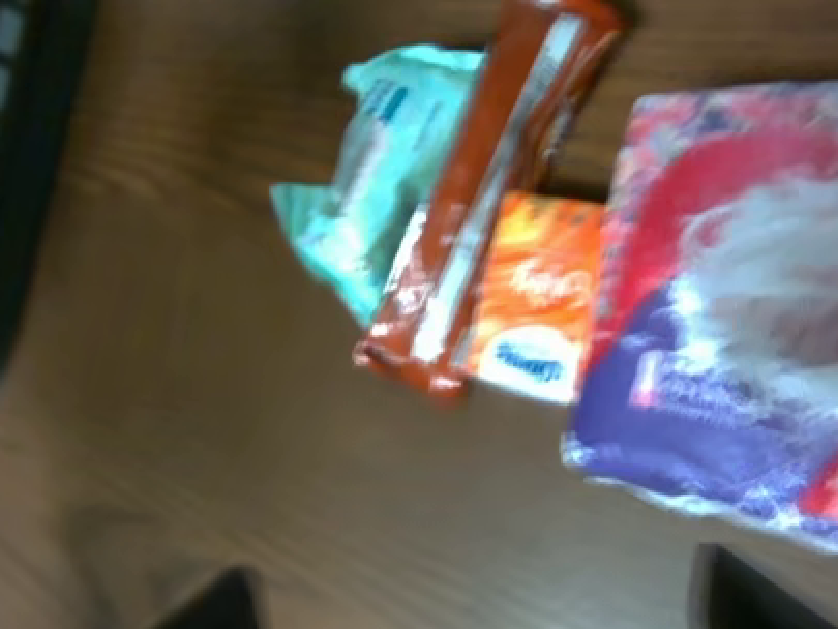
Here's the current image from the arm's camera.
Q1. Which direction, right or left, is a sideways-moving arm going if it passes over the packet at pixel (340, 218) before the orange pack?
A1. Right

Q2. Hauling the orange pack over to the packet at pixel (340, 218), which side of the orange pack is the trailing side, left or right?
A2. Right

